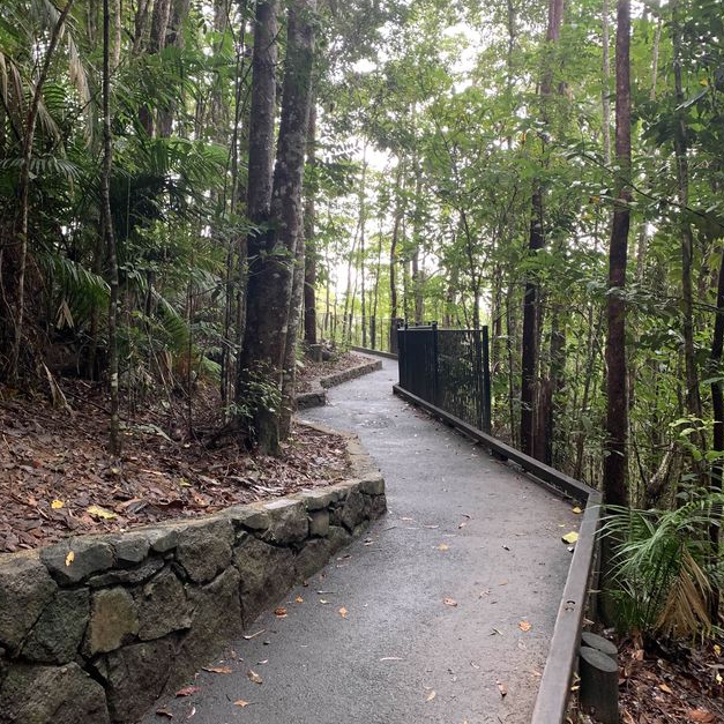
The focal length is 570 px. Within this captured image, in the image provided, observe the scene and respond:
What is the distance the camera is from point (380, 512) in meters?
5.31

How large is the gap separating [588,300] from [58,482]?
5.61 meters

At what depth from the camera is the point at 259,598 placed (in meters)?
3.50

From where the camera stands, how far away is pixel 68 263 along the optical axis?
161 inches

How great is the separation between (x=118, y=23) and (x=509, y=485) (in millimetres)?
6009

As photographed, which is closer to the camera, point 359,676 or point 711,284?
point 359,676

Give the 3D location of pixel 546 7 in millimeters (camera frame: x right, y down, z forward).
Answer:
(3781, -7257, 11659)

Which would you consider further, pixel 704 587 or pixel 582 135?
pixel 582 135

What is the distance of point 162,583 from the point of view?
2775 millimetres

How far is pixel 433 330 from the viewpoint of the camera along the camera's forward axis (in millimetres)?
10036

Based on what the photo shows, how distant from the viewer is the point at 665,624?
382cm

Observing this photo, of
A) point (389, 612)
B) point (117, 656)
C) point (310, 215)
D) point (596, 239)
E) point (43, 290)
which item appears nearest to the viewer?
point (117, 656)

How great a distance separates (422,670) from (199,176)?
4019 mm

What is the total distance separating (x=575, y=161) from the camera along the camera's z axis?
20.0ft

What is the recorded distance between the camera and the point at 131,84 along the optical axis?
177 inches

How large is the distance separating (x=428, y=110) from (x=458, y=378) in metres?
4.22

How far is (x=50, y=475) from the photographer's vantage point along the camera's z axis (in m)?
3.17

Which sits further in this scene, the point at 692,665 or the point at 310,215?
the point at 310,215

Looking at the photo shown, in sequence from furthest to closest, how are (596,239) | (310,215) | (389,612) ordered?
(310,215)
(596,239)
(389,612)

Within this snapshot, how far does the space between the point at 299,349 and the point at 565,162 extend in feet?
25.9

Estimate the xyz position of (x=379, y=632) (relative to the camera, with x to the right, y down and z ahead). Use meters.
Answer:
(0.10, 1.61, 3.38)

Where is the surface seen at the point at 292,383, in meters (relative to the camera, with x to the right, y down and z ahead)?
(-0.74, 0.23, 6.09)

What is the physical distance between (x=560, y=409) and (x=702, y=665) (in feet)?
17.5
